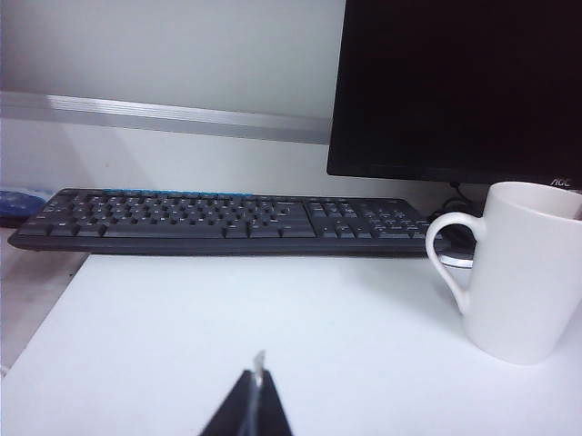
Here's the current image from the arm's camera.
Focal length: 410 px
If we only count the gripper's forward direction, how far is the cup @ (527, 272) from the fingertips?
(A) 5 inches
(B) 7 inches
(B) 7 inches
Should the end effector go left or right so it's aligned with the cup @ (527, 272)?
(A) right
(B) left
(A) right
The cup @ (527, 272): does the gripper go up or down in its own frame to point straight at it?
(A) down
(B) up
(A) down
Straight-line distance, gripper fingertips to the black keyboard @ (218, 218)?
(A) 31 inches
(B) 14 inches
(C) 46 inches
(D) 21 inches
(B) 14 inches
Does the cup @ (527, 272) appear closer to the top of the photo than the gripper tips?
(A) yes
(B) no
(A) yes
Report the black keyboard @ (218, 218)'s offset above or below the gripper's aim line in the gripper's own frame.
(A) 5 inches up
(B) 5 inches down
(B) 5 inches down
